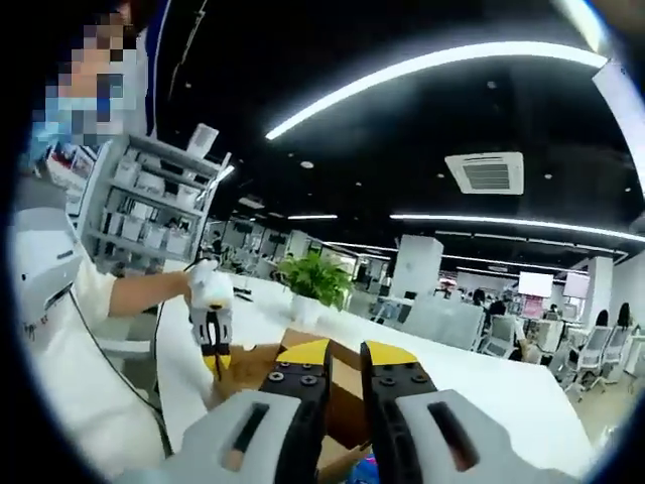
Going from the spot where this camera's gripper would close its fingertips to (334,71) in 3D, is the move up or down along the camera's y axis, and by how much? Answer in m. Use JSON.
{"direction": "up", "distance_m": 1.759}

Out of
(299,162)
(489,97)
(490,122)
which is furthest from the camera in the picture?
(299,162)

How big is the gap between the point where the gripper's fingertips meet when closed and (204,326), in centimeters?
30.3

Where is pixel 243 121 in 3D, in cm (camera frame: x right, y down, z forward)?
(-143.7, -184.9, 251.7)

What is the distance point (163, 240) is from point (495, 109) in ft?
12.221

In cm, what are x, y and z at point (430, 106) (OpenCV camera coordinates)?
(91.0, -140.2, 165.0)

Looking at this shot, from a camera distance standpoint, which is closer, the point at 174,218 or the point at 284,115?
the point at 284,115

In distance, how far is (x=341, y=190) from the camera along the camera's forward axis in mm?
4152

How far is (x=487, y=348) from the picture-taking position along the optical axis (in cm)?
188.4

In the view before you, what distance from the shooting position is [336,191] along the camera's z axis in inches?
167.21

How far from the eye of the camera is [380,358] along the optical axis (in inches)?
3.54

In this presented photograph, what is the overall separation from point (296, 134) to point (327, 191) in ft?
5.671

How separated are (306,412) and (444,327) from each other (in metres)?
1.250

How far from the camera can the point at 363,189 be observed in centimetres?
388.9

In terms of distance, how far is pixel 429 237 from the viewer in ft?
17.668

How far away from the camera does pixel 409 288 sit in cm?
514.7

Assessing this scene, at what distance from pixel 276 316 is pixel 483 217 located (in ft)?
12.680

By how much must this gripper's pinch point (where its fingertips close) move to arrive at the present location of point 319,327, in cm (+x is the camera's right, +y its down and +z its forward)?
(-10.5, 32.4, 81.1)

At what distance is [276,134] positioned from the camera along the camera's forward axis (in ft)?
8.214

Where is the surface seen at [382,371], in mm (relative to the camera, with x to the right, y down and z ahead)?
(18, 54, 79)

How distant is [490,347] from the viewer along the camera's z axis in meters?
1.831

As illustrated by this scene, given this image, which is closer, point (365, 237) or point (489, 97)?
point (489, 97)

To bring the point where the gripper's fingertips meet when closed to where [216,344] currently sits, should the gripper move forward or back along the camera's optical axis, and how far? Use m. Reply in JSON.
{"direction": "forward", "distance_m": 0.164}

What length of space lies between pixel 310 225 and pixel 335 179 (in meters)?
1.956

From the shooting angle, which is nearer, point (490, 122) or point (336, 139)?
point (490, 122)

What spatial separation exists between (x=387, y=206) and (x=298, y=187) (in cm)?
196.2

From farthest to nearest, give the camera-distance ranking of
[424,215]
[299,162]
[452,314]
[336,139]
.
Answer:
[424,215] → [299,162] → [336,139] → [452,314]
